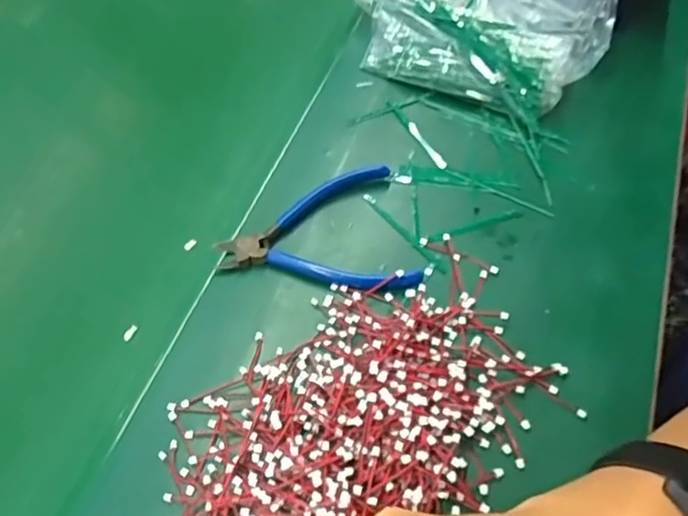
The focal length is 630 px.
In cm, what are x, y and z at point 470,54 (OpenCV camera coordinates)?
(10.6, -17.0, 52.9)

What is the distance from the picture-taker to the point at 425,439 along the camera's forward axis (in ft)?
1.208

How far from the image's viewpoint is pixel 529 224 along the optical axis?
472 mm

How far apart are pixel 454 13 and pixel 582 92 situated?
0.425 ft

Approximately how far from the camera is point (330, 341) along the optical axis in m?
0.416

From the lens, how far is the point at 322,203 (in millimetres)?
478

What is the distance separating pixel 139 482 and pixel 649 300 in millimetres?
347

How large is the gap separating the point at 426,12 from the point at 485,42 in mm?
60

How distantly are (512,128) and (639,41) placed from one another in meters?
0.188

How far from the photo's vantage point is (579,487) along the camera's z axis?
0.280m

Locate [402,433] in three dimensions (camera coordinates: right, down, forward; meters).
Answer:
(0.034, 0.101, 0.368)

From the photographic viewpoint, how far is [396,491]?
1.175ft

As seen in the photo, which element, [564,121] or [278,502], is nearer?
[278,502]

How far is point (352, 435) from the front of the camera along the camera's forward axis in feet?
1.220

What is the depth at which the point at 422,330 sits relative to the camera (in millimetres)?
404

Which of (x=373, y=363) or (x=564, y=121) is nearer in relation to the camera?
(x=373, y=363)

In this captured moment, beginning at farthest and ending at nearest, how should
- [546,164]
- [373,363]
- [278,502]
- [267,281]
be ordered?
[546,164], [267,281], [373,363], [278,502]

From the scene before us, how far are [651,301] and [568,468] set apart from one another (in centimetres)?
13.2

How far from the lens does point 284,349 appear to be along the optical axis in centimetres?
41.5

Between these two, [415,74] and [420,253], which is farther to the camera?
[415,74]

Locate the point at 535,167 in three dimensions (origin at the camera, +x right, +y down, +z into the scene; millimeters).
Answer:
(149, -71, 498)

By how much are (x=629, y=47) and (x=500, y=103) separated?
167 millimetres

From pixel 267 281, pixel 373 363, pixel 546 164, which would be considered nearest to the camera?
pixel 373 363
